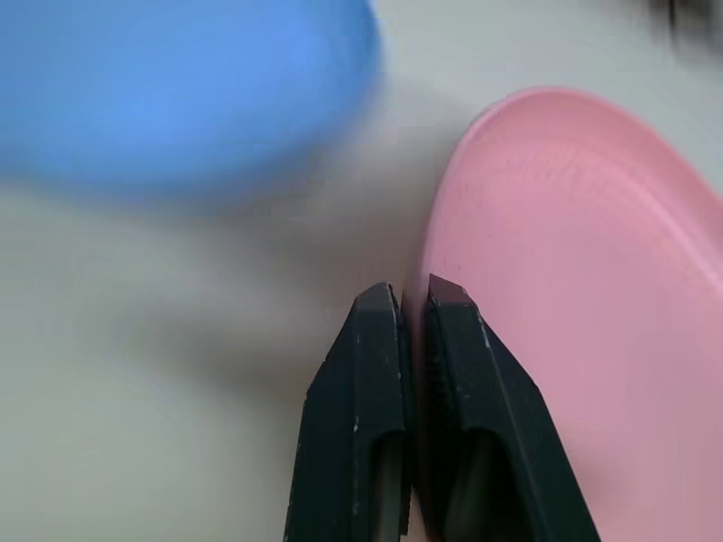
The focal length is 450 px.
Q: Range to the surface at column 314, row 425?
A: 2.4 inches
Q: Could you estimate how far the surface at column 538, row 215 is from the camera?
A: 6.1 inches
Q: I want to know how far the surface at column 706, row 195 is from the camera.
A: 7.5 inches
